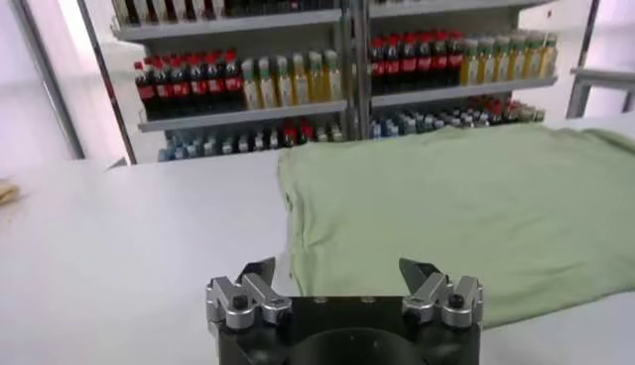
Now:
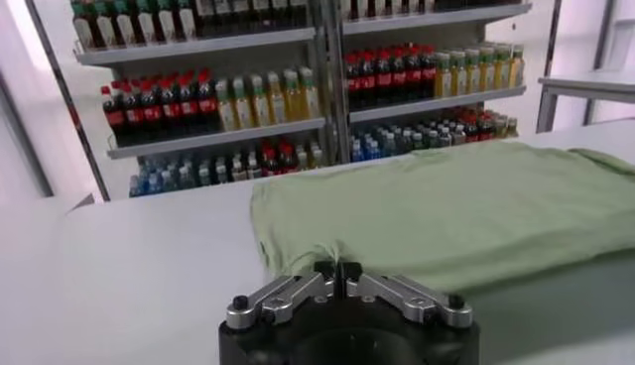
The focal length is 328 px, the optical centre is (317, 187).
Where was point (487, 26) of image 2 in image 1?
[521, 12]
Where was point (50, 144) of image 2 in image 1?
[85, 117]
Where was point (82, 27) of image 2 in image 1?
[119, 3]
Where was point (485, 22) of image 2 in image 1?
[519, 8]
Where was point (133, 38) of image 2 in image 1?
[165, 15]
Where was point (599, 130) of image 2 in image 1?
out of view
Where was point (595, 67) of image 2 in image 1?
out of view
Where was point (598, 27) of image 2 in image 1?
out of view
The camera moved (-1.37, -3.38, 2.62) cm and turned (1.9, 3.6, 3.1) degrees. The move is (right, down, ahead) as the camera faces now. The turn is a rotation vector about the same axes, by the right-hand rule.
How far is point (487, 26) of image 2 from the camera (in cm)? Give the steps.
Same point in image 1: (521, 12)
Lens distortion: small
Without the rotation = (521, 12) rotated by (-1.9, -3.6, -3.1) degrees = (482, 22)
Shift in x = 482 - 487 = -5 px, too small to triangulate
Estimated depth ≈ 174.4 cm
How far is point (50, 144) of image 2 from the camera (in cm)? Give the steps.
Same point in image 1: (85, 117)
Lens distortion: small
Without the rotation = (85, 117) rotated by (-1.9, -3.6, -3.1) degrees = (51, 139)
Shift in y = 139 - 144 = -5 px, too small to triangulate
Estimated depth ≈ 188.7 cm
